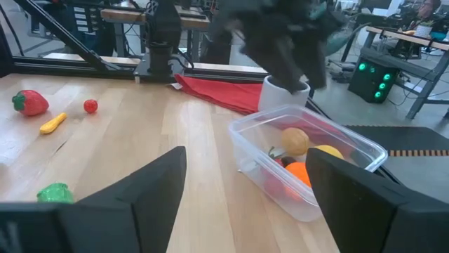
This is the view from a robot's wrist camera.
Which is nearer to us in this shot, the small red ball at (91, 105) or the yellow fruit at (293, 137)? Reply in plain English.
In the depth comparison of the small red ball at (91, 105) and the yellow fruit at (293, 137), the closer one is the yellow fruit.
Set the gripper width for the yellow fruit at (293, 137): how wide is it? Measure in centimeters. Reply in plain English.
The yellow fruit at (293, 137) measures 4.3 centimeters across.
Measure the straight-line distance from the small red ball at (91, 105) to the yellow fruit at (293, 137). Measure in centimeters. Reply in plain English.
The yellow fruit at (293, 137) lies at a distance from the small red ball at (91, 105) of about 37.4 centimeters.
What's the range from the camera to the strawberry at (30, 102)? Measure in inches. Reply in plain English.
The strawberry at (30, 102) lies at roughly 15.2 inches from the camera.
